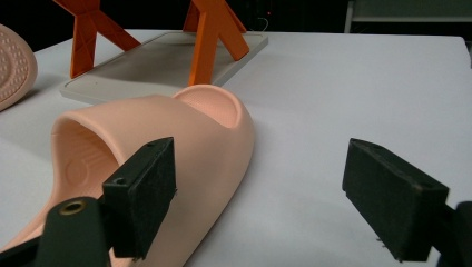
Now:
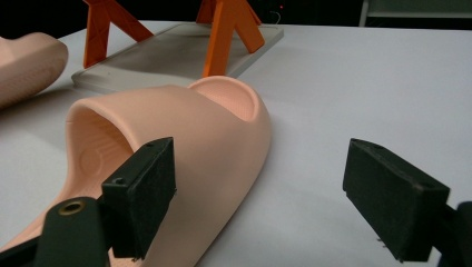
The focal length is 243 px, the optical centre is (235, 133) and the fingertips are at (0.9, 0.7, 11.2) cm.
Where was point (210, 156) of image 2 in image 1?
[194, 162]
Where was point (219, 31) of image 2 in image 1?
[204, 40]
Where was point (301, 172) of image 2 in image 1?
[286, 175]
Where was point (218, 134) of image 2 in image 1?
[201, 141]
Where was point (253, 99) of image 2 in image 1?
[236, 106]
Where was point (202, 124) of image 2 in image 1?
[185, 132]
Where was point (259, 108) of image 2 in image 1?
[243, 115]
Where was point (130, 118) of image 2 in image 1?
[115, 129]
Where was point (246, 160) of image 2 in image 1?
[230, 165]
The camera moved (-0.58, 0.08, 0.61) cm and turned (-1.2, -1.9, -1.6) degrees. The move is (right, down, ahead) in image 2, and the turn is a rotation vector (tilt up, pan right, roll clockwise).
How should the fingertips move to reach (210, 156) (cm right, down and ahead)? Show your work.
In image 1: (194, 162)
Lens distortion: small
Corrected for the turn = (194, 162) rotated by (1.2, 1.9, 1.6) degrees = (202, 156)
Shift in x = 202 - 210 = -8 px, too small to triangulate
Depth by eye ~ 13.4 cm
Right of the camera = (x - centre x) * depth / focal length = (210 - 235) * 13.4 / 243 = -1.4 cm
Down from the camera = (y - centre y) * depth / focal length = (156 - 133) * 13.4 / 243 = 1.3 cm
Offset = (right, down, depth) - fingertips = (-1.4, 1.3, 13.4) - (0.9, 0.7, 11.2) = (-2.3, 0.6, 2.2) cm
Between the fingers? no
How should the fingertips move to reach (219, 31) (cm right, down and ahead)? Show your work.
In image 1: (204, 40)
Lens distortion: small
Corrected for the turn = (204, 40) rotated by (1.2, 1.9, 1.6) degrees = (215, 34)
Shift in x = 215 - 219 = -4 px, too small to triangulate
Depth by eye ~ 25.4 cm
Right of the camera = (x - centre x) * depth / focal length = (219 - 235) * 25.4 / 243 = -1.7 cm
Down from the camera = (y - centre y) * depth / focal length = (31 - 133) * 25.4 / 243 = -10.7 cm
Offset = (right, down, depth) - fingertips = (-1.7, -10.7, 25.4) - (0.9, 0.7, 11.2) = (-2.6, -11.4, 14.2) cm
Between the fingers? no
